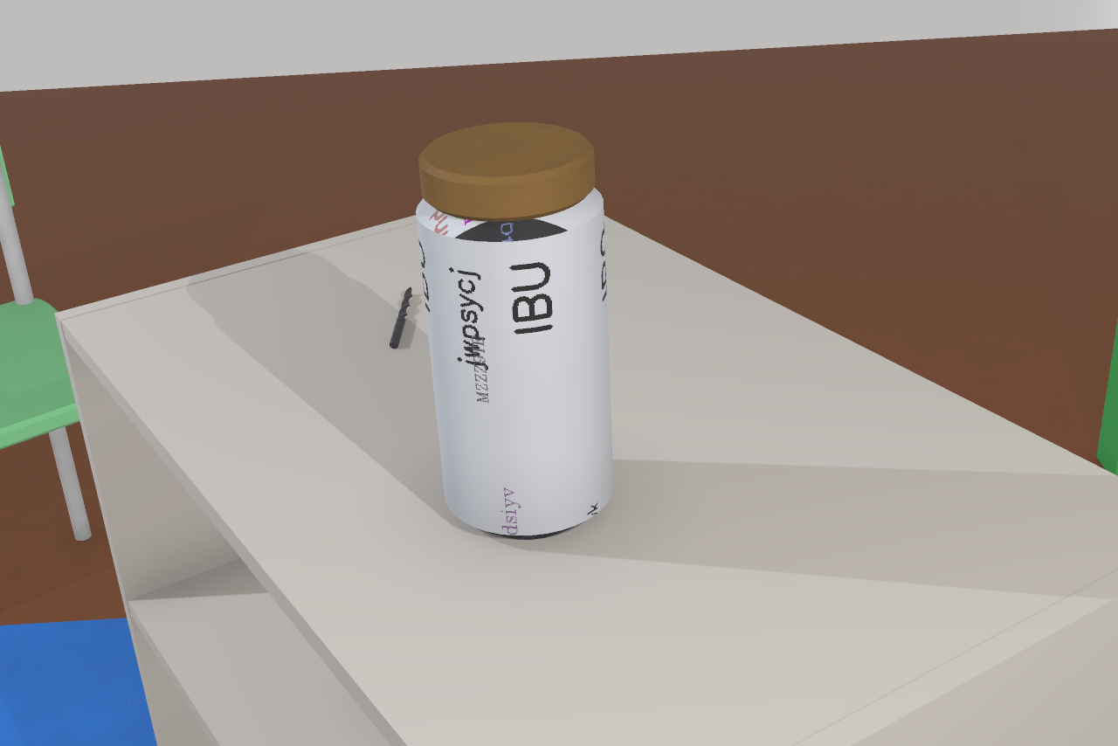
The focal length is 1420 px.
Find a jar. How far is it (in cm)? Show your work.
Position in the image: (517, 326)
Opposite edges: (505, 122), (526, 539)
Size in the image = sqrt((526 - 505)^2 + (539 - 122)^2) = 418 px
Physical size ≈ 14.5 cm
Depth = focal length * physical size / size in the image = 1420 * 14.5 / 418 = 49.3 cm
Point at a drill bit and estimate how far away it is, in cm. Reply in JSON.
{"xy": [400, 321], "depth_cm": 66.3}
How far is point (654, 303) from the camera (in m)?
0.68
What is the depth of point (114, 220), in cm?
387.1
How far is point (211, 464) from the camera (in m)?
0.56
